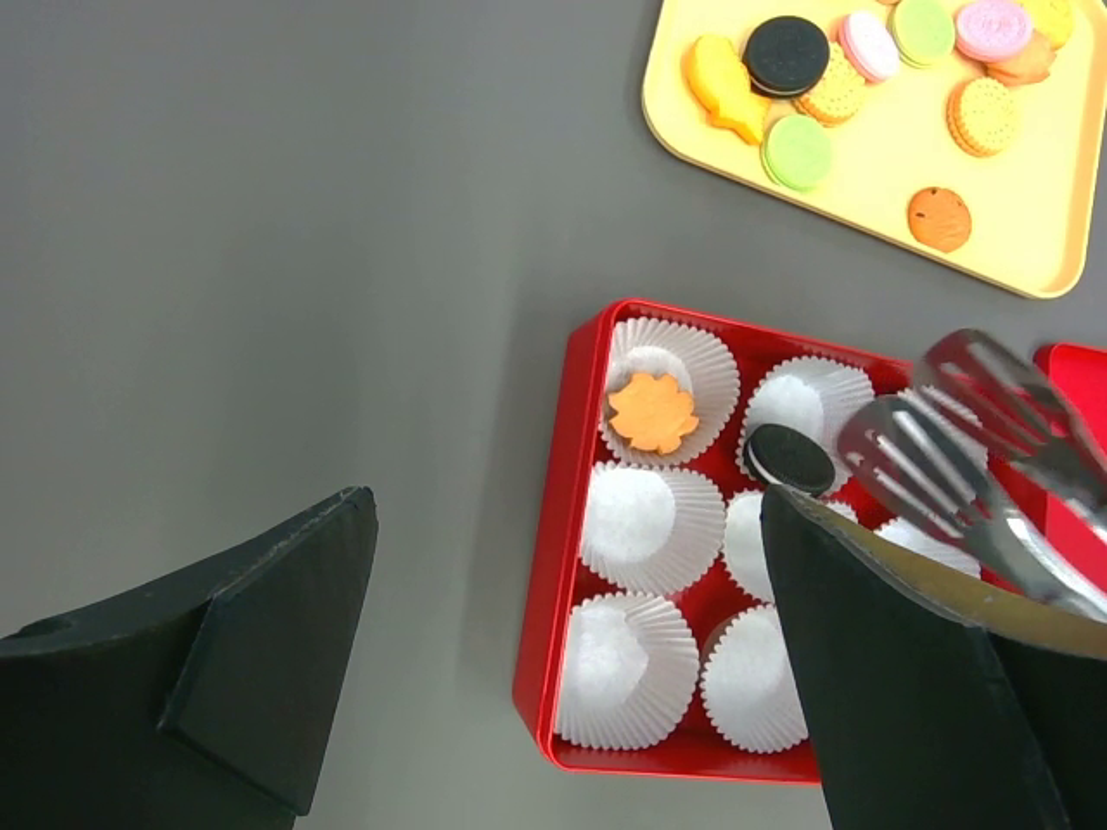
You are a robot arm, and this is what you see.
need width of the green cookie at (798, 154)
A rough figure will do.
4 cm
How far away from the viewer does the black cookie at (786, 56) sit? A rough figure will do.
37 cm
